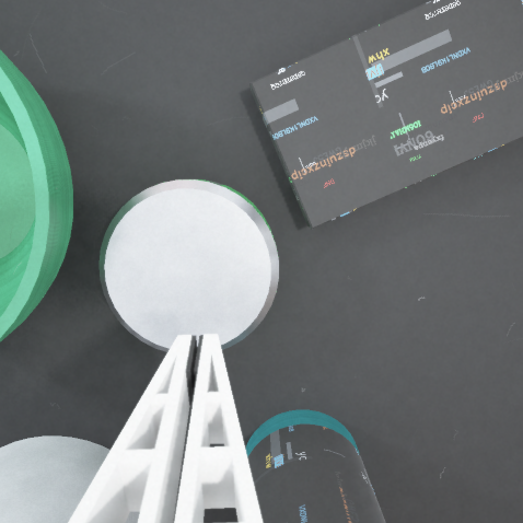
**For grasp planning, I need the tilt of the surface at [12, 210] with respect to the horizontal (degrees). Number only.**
0

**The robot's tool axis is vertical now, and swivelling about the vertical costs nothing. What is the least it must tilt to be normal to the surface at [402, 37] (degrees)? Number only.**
0

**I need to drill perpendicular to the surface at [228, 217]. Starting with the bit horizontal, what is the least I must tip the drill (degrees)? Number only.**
90

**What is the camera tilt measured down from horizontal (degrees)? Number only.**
79

